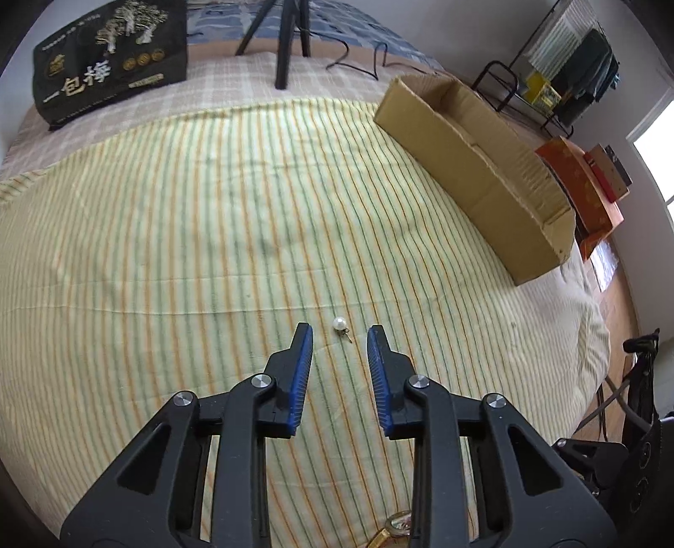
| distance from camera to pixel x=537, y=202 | 29.0 cm |
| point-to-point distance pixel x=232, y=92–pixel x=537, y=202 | 43.2 cm |
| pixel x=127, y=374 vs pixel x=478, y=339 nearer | Pixel x=127, y=374 |
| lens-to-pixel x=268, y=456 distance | 11.8 cm |
